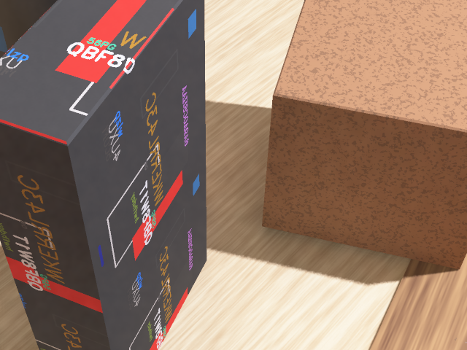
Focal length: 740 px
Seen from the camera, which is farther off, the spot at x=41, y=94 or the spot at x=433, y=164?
The spot at x=433, y=164.
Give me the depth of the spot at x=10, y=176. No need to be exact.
Roughly 0.22 m.
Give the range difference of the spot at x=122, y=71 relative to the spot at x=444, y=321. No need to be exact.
Roughly -0.14 m.
